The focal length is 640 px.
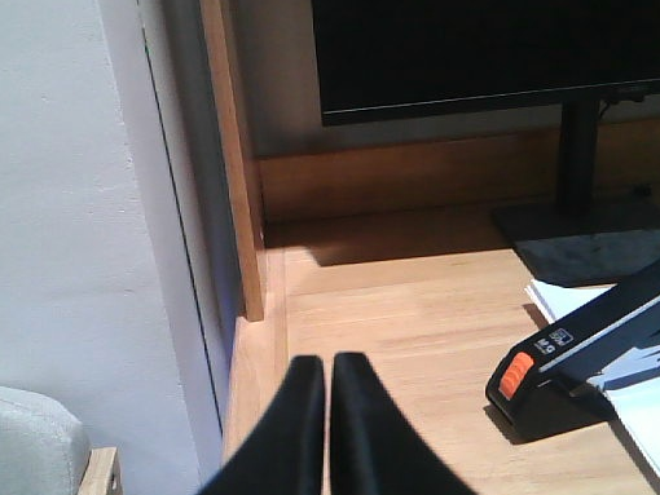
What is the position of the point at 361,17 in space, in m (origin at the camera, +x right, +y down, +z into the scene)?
(0.025, -0.184, 0.506)

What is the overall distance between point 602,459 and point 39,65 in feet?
1.462

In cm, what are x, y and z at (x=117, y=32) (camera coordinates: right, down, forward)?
(-15.5, -15.7, 46.2)

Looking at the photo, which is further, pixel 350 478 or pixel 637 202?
pixel 637 202

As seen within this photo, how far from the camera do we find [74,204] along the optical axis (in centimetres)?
48.8

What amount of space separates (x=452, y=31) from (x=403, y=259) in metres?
0.224

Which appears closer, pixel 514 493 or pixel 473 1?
pixel 514 493

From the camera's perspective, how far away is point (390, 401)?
9.6cm

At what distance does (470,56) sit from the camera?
0.520 meters

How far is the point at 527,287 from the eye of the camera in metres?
0.530

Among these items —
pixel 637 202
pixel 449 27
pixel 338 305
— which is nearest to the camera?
pixel 449 27

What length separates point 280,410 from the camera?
92 mm

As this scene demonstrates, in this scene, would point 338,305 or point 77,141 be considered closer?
point 77,141

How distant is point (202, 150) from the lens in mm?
650

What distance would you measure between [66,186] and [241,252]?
0.143 m

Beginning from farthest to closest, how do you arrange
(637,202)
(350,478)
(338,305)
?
1. (637,202)
2. (338,305)
3. (350,478)

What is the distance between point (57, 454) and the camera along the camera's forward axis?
0.475m

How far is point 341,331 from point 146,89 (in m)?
0.260

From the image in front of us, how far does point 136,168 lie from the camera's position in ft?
1.602

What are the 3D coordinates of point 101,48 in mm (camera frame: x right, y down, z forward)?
(-159, -139, 441)

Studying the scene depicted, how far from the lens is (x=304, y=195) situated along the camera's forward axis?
730 mm

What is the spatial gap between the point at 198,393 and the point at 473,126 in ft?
1.350

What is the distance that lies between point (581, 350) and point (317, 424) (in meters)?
0.343
